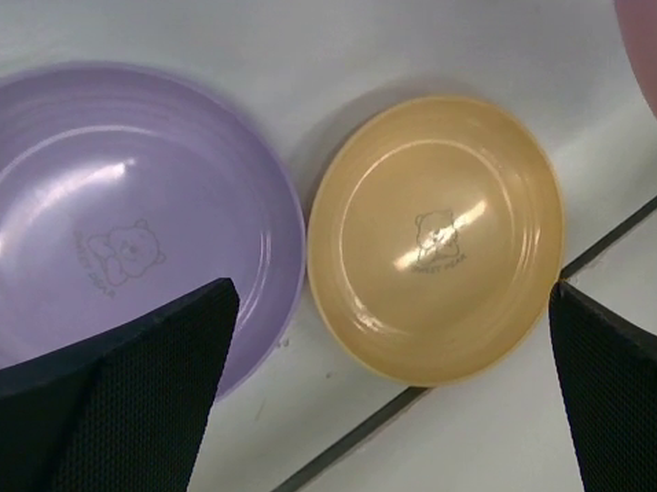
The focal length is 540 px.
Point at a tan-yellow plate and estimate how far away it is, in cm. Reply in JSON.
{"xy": [436, 232], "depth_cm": 38.8}
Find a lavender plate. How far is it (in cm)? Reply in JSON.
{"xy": [125, 188], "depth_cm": 30.1}
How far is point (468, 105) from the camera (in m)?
0.38
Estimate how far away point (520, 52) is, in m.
0.41
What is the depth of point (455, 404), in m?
0.41
